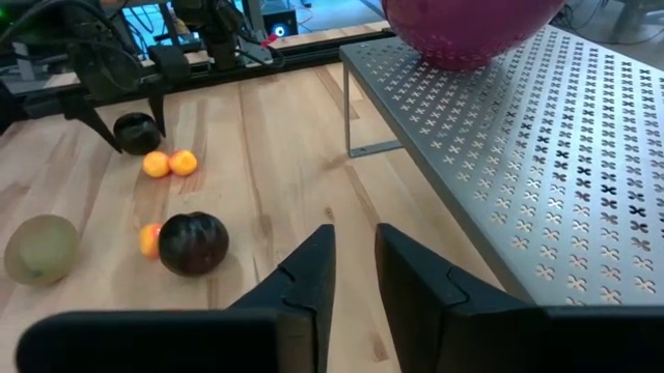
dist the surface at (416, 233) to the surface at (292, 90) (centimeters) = 36.2
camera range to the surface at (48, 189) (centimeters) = 42.7
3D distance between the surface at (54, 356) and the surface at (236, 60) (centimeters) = 64.5
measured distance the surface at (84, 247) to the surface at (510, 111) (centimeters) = 42.0
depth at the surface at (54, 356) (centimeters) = 3.5
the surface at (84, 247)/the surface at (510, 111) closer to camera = surface at (510, 111)
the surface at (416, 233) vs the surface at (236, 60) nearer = surface at (416, 233)
